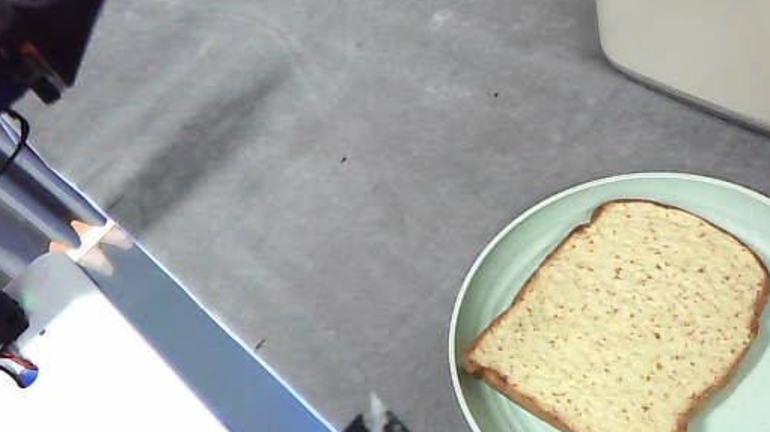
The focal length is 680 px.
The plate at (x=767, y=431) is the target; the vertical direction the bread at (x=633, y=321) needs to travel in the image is down.
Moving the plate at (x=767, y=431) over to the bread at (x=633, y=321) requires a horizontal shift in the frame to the left.
